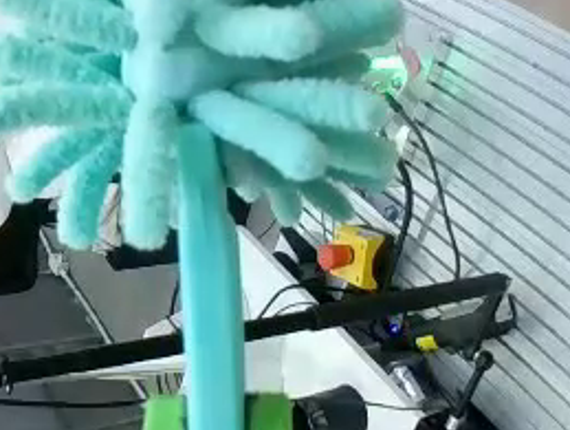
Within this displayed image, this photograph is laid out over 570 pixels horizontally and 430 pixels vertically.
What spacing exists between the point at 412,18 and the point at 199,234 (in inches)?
33.26

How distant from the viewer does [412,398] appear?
3.275ft

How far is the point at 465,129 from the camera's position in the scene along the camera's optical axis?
104.5 centimetres

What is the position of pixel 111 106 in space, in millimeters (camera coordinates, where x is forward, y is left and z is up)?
(126, 28, 18)

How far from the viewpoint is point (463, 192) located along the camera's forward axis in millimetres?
1052

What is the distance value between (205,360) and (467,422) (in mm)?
922

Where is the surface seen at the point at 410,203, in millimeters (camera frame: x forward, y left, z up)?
(1108, -176, 16)

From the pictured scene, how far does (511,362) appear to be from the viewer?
0.98 m

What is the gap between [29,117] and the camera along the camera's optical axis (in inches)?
5.05

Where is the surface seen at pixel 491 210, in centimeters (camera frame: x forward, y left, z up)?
(101.1, -26.9, 0.7)

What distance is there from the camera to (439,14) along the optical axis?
0.88m

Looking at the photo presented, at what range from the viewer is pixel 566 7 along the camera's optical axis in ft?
2.43

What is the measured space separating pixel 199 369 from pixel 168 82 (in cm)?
4.4

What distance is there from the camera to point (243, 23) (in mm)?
114

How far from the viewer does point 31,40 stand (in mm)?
129
